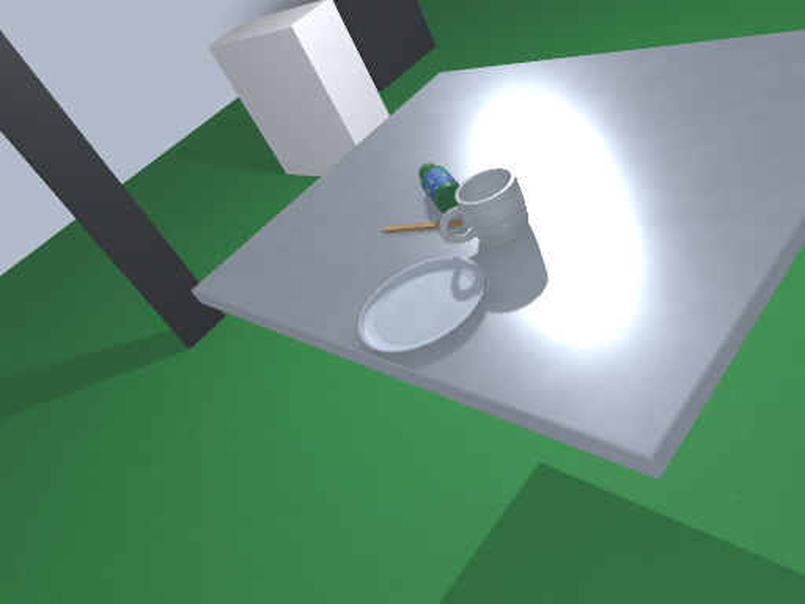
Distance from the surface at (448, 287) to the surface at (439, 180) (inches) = 8
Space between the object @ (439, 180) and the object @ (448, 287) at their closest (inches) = 4
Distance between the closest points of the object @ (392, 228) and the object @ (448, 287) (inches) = 3
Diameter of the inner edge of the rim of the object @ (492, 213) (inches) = 3
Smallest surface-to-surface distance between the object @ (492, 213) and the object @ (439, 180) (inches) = 2
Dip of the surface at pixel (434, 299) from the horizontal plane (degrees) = 0
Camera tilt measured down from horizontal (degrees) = 33
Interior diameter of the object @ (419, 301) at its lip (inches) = 6
